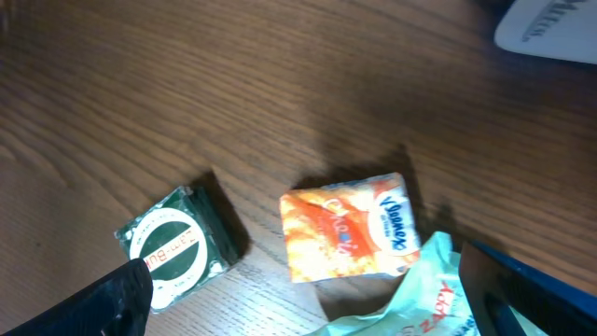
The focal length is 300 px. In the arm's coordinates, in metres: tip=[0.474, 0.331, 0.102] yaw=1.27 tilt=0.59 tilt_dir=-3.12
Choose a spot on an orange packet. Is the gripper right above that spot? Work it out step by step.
Orange packet: pixel (351, 236)
Going straight down, the gripper lands at: (323, 246)
Error right in the picture ≈ 0.015 m
Error up in the picture ≈ 0.006 m
Picture right, in the arm's axes = (cos(yaw), sin(yaw)) = (cos(1.27), sin(1.27)) = (0.296, 0.955)
Picture up, in the arm's axes = (-sin(yaw), cos(yaw)) = (-0.955, 0.296)
Move = error right · picture right + error up · picture up = 0.015 · (0.296, 0.955) + 0.006 · (-0.955, 0.296) = (-0.001, 0.016) m
Target = tip + move = (0.474, 0.331) + (-0.001, 0.016) = (0.473, 0.347) m
Length of the move = √((-0.001)² + 0.016²) = 0.016 m
Lined up (within 0.02 m)? 0.016 < 0.02, so yes
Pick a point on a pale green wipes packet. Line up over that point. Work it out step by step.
Pale green wipes packet: pixel (427, 309)
Going straight down, the gripper lands at: (323, 246)
Error right in the picture ≈ 0.055 m
Error up in the picture ≈ -0.032 m
Picture right, in the arm's axes = (cos(yaw), sin(yaw)) = (cos(1.27), sin(1.27)) = (0.296, 0.955)
Picture up, in the arm's axes = (-sin(yaw), cos(yaw)) = (-0.955, 0.296)
Move = error right · picture right + error up · picture up = 0.055 · (0.296, 0.955) + (-0.032) · (-0.955, 0.296) = (0.047, 0.043) m
Target = tip + move = (0.474, 0.331) + (0.047, 0.043) = (0.521, 0.374) m
Length of the move = √(0.047² + 0.043²) = 0.064 m
Already lined up (within 0.02 m)? 0.064 ≥ 0.02, so no
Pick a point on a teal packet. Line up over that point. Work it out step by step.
Teal packet: pixel (177, 237)
Going straight down, the gripper lands at: (323, 246)
Error right in the picture ≈ -0.095 m
Error up in the picture ≈ 0.001 m
Picture right, in the arm's axes = (cos(yaw), sin(yaw)) = (cos(1.27), sin(1.27)) = (0.296, 0.955)
Picture up, in the arm's axes = (-sin(yaw), cos(yaw)) = (-0.955, 0.296)
Move = error right · picture right + error up · picture up = -0.095 · (0.296, 0.955) + 0.001 · (-0.955, 0.296) = (-0.029, -0.090) m
Target = tip + move = (0.474, 0.331) + (-0.029, -0.090) = (0.445, 0.241) m
Length of the move = √((-0.029)² + (-0.090)²) = 0.095 m
Already lined up (within 0.02 m)? 0.095 ≥ 0.02, so no
